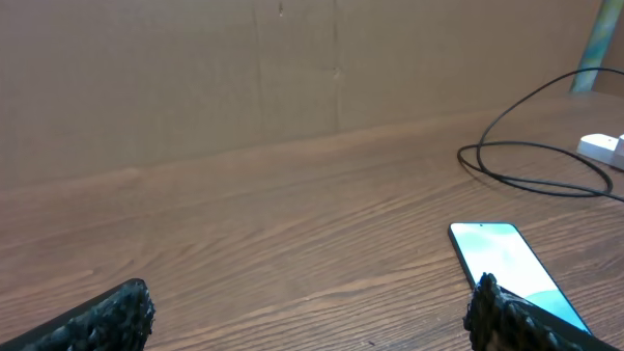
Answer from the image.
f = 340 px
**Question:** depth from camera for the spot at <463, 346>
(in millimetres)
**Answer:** 264 mm

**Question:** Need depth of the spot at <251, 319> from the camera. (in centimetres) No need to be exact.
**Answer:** 29 cm

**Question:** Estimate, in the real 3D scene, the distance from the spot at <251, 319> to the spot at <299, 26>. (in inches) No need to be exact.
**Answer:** 18 in

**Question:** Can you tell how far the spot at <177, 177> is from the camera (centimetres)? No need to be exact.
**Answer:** 54 cm

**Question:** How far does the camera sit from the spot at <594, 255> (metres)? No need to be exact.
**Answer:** 0.35 m

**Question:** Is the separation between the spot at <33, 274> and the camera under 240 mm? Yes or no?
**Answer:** no

